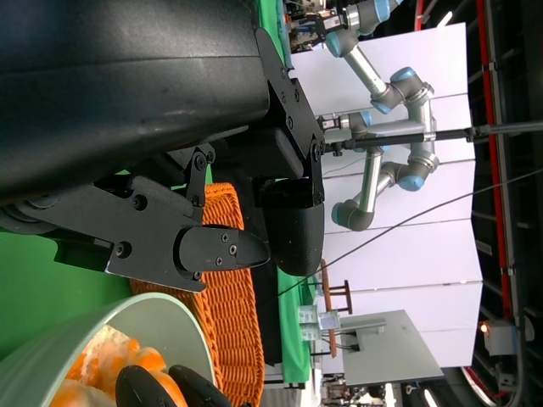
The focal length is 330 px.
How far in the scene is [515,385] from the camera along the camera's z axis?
4.310 m

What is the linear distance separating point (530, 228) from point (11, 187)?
4.843 metres

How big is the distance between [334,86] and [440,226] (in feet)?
3.591

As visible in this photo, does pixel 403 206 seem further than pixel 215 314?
Yes

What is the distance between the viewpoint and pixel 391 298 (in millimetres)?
2172

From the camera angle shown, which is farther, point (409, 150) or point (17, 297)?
point (409, 150)

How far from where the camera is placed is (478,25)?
472.9 cm

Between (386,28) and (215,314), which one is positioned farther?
(386,28)

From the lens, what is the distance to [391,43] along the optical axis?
1.936 m

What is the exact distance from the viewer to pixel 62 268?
0.824ft

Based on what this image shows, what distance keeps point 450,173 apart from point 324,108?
869 millimetres

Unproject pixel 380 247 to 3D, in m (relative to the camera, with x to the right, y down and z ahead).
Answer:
(0.659, 0.274, 2.119)

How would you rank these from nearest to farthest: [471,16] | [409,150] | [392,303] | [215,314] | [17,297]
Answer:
[17,297] → [215,314] → [409,150] → [392,303] → [471,16]

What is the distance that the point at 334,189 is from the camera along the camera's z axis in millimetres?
2160

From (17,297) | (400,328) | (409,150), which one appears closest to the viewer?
(17,297)

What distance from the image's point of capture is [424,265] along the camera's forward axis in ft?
6.904

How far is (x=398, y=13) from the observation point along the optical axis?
5194 millimetres

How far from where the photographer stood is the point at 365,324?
62.48 inches

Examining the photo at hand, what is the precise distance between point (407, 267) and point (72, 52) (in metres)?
2.281

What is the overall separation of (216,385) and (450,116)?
2.118 meters

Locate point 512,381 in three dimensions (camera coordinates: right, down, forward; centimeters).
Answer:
(312.0, 235.5, 433.9)

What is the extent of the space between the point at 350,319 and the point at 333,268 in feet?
1.706

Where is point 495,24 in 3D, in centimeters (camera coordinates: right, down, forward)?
(277.3, -229.5, 416.8)
